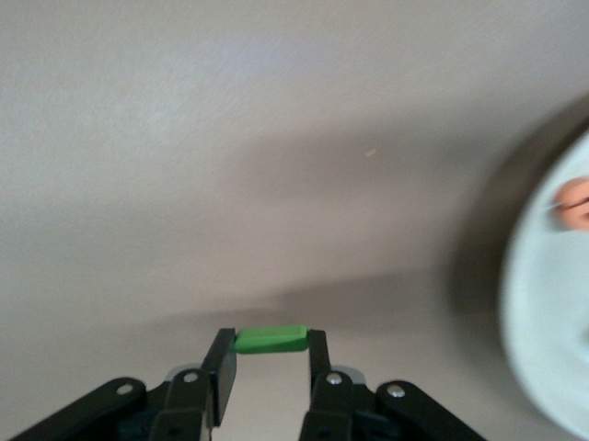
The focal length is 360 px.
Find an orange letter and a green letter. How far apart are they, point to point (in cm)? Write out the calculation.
Orange letter: pixel (574, 202), depth ≈ 16.3 cm
Green letter: pixel (270, 340), depth ≈ 14.9 cm
Difference across the image ≈ 15.2 cm
Depth difference = 16.3 − 14.9 = 1.4 cm
Total distance = √(difference across the image² + depth difference²) = √(15.2² + 1.4²) = 15.3 cm
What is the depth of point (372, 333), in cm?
19.8
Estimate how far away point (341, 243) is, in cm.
18.4
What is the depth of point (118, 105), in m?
0.169
